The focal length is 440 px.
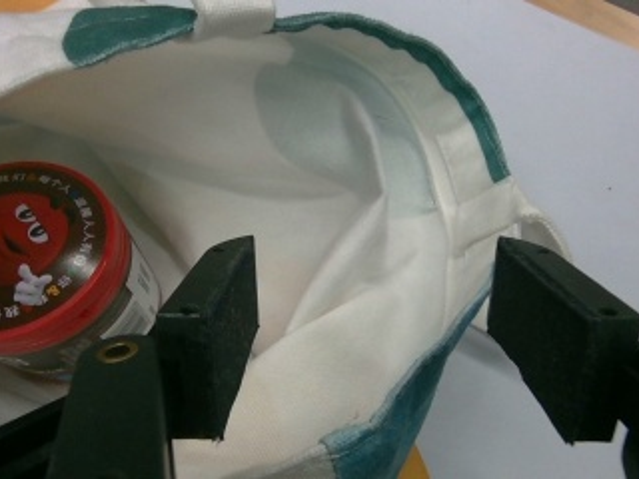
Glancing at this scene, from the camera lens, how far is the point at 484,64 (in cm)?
31.0

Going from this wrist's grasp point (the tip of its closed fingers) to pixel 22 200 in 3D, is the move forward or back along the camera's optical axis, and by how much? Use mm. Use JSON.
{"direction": "forward", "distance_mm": 31}

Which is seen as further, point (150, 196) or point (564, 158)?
point (564, 158)

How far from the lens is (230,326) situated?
0.247 feet

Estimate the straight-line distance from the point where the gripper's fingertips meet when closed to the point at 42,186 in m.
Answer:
0.113

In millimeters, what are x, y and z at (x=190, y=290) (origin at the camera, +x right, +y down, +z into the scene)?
(-22, 9, 74)

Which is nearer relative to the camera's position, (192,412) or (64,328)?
(192,412)

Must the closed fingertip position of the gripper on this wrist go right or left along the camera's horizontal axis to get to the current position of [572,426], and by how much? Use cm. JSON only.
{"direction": "right", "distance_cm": 2.9}

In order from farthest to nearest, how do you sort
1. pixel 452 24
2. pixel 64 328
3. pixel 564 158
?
pixel 452 24, pixel 564 158, pixel 64 328

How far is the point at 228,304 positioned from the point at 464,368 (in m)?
0.167

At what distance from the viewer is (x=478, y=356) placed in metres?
0.212

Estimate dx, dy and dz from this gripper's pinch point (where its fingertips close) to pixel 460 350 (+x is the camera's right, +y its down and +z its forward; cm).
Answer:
(5.6, 4.8, 10.0)

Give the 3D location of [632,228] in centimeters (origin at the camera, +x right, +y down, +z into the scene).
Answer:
(19.2, -0.7, 25.7)

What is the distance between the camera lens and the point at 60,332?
0.136 metres

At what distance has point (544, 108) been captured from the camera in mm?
296

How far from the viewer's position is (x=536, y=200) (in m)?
0.259

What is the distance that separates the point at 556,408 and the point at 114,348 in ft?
0.245

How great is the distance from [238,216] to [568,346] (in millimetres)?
157

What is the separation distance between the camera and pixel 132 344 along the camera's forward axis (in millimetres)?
67

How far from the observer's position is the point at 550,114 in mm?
294

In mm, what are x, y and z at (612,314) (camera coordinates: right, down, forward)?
(47, 12, 68)

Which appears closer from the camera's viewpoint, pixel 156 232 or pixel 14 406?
pixel 14 406

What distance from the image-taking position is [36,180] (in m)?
0.147

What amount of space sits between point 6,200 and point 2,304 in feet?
0.116

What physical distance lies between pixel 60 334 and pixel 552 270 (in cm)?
13.8

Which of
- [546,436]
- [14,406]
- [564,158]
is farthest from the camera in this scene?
[564,158]

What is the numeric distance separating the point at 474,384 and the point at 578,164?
167mm
